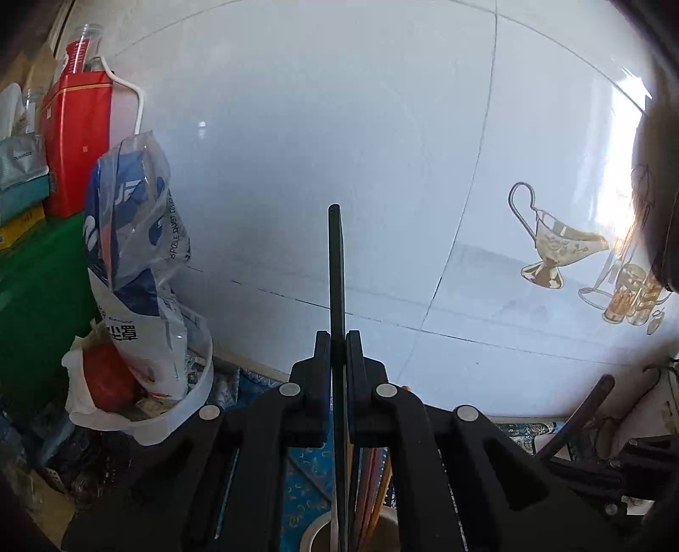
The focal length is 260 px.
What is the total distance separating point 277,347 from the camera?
0.995 ft

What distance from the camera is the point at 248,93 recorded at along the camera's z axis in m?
0.171

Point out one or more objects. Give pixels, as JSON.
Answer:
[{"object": "black chopstick", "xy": [337, 263]}]

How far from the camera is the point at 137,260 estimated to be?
136 mm

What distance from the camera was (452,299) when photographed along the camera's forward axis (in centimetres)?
22.0

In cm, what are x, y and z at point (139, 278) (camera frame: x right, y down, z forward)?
(-13.5, 0.4, 13.7)

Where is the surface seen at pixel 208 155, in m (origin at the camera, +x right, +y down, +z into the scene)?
(-0.124, -0.111, 0.205)

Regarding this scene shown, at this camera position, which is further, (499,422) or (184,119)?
(499,422)

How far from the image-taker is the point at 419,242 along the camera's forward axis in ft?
0.667

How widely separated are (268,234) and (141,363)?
0.564 feet

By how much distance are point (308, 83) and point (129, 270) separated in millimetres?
183

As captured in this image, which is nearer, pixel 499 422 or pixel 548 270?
pixel 548 270

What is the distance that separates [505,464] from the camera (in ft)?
0.144

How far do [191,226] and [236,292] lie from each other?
0.293ft

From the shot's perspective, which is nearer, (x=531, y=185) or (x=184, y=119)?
(x=531, y=185)

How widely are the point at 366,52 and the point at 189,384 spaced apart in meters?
0.339

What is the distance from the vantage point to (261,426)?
0.198 ft

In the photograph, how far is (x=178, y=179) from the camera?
22.3cm
